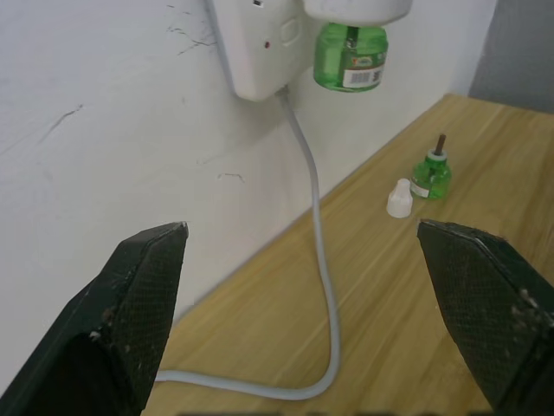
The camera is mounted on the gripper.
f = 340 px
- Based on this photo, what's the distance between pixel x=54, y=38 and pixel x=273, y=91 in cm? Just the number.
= 12.7
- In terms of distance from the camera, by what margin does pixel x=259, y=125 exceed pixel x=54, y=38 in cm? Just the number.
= 12.5
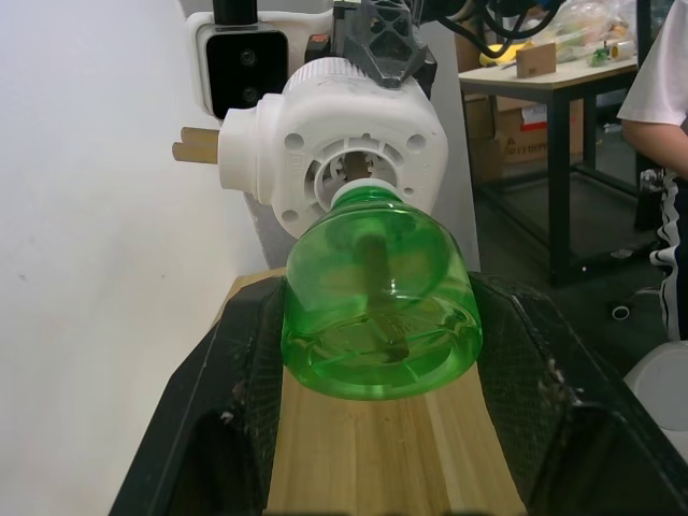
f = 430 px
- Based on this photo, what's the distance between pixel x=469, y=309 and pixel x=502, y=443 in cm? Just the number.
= 2.6
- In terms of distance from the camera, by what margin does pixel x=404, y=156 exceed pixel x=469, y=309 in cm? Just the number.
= 4.3
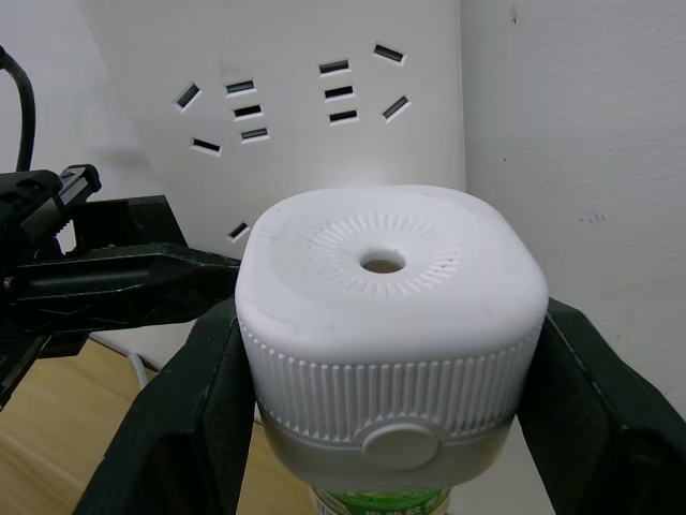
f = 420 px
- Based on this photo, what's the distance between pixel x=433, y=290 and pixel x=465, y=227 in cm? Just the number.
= 2.3
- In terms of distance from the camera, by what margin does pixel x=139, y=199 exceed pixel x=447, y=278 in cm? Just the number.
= 7.6
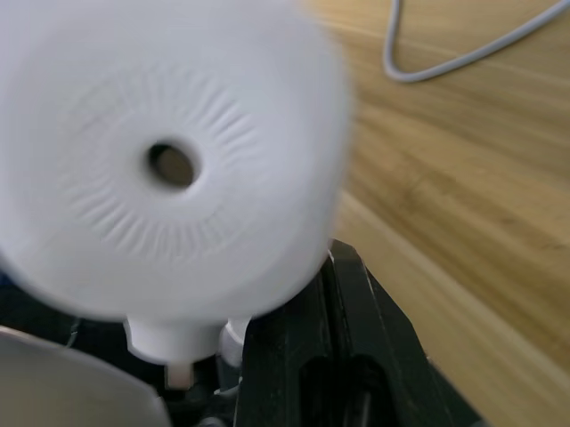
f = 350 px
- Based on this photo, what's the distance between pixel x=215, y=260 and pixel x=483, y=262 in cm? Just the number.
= 22.0
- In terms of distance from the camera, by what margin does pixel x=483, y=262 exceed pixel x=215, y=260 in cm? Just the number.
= 16.7
